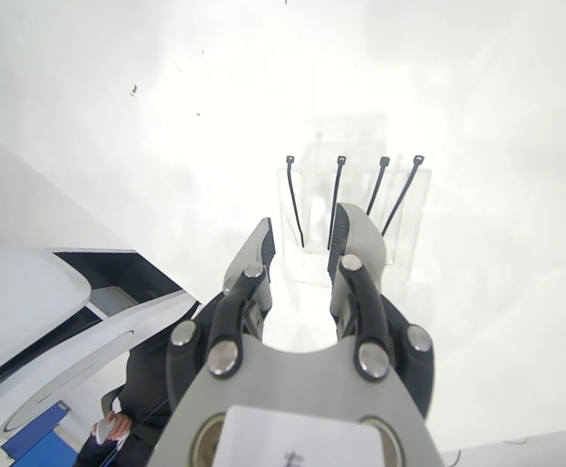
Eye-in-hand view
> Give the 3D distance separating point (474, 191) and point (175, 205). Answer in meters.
My estimate is 0.285 m.
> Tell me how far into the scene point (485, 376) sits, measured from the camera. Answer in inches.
About 7.2 in from the camera.
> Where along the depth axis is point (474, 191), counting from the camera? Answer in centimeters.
13.9 cm or so.
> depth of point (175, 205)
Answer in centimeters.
Maybe 23.2 cm.
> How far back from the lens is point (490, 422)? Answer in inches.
7.7 in.
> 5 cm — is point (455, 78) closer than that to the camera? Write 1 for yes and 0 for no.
0
